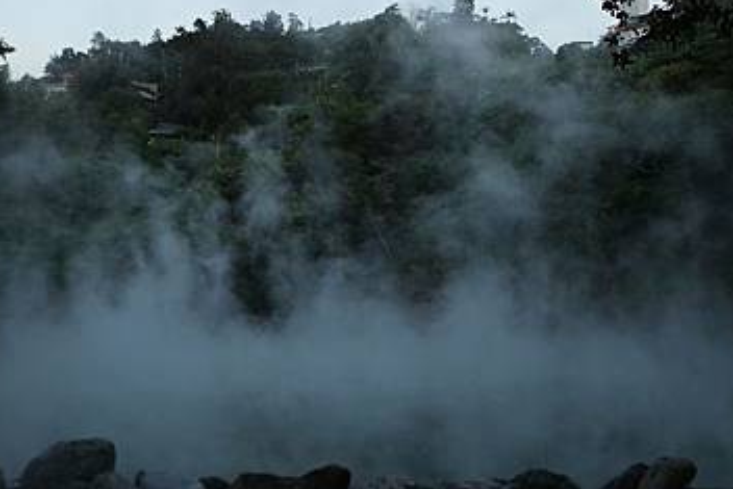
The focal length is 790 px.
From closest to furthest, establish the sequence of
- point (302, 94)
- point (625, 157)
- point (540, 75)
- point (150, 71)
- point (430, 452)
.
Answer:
point (430, 452) → point (625, 157) → point (540, 75) → point (302, 94) → point (150, 71)

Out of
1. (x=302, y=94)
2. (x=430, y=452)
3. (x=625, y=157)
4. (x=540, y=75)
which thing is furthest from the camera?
(x=302, y=94)

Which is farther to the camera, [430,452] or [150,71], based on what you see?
[150,71]

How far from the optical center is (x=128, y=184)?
14440 mm

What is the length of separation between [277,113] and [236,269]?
5320 mm

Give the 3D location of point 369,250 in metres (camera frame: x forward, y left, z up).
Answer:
(12.93, -0.07, -0.10)

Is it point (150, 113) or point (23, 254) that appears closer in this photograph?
point (23, 254)

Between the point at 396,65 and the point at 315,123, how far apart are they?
3.21 metres

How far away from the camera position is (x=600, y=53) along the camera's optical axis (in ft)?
47.5

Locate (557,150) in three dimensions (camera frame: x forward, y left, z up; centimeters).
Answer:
(1270, -312, 153)

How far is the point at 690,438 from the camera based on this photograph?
840 centimetres

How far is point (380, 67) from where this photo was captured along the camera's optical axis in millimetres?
18491

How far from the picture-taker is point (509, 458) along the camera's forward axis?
335 inches

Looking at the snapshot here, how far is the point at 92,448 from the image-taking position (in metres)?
7.21

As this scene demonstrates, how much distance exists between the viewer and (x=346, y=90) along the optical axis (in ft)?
58.4

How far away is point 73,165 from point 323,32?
39.0 feet

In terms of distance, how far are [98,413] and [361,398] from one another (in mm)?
3283

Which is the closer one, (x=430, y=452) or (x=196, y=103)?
(x=430, y=452)

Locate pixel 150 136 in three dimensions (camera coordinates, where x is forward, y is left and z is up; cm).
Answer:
(1737, 456, 231)

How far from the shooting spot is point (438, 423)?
9.43m

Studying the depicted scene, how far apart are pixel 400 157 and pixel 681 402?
7408mm

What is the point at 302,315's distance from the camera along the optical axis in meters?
12.2

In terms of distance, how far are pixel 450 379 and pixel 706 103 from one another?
17.3ft
